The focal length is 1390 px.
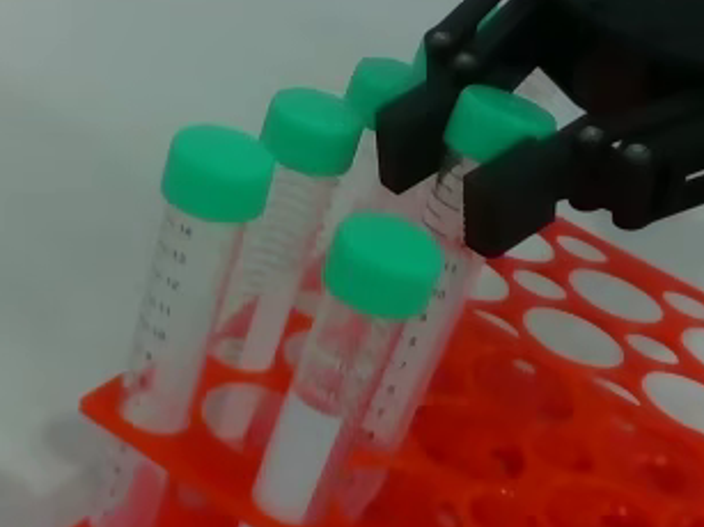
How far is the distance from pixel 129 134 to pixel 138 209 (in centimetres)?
5.5

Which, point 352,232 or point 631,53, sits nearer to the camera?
point 352,232

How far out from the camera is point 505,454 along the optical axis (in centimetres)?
36.0

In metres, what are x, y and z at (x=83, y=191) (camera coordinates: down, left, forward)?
(-0.025, 0.093, 0.484)

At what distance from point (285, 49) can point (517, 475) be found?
0.344 metres

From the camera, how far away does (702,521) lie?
0.365 meters

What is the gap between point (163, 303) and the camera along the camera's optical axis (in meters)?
0.286

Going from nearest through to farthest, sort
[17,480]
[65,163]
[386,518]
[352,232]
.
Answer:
[352,232]
[386,518]
[17,480]
[65,163]

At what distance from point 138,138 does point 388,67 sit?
21.3 centimetres

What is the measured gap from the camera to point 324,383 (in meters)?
0.275

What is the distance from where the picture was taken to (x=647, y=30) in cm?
30.4

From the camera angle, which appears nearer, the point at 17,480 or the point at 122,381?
the point at 122,381

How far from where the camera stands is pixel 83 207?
1.554 ft

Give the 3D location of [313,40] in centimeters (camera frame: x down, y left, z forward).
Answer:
(-10.6, 1.9, 67.3)

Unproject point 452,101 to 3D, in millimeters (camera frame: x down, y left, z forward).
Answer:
(-36, -22, 315)

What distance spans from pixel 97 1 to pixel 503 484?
0.370m

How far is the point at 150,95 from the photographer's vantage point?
565 millimetres

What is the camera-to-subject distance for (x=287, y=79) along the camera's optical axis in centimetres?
62.3

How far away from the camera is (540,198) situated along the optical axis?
11.62 inches

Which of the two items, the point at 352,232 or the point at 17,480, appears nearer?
the point at 352,232

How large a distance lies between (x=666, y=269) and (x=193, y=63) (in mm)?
215

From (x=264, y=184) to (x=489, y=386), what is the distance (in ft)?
0.429

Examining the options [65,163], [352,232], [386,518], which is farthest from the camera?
[65,163]
